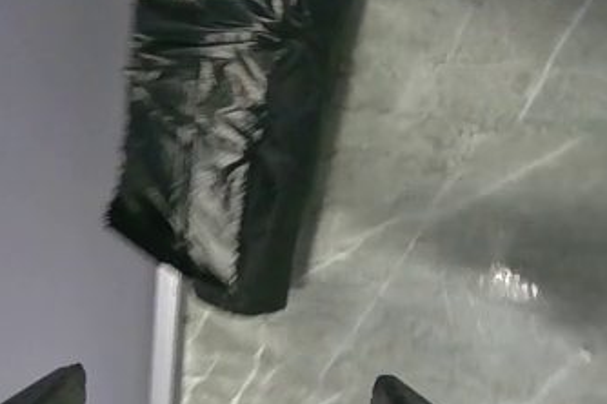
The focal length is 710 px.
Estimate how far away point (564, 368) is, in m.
0.19
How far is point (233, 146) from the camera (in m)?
0.19
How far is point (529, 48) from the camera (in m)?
0.17
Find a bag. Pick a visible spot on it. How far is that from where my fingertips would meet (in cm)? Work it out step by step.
Where the fingertips would meet: pixel (227, 386), depth ≈ 14.9 cm
Bag: pixel (208, 46), depth ≈ 18.4 cm
Forward = object depth − fingertip depth = 18.4 − 14.9 = 3.5 cm
Right of the fingertips ≈ -0.6 cm
Down from the fingertips ≈ -8.4 cm
Straight-line distance = √(forward² + right² + down²) = √(3.5² + (-0.6)² + (-8.4)²) = 9.1 cm
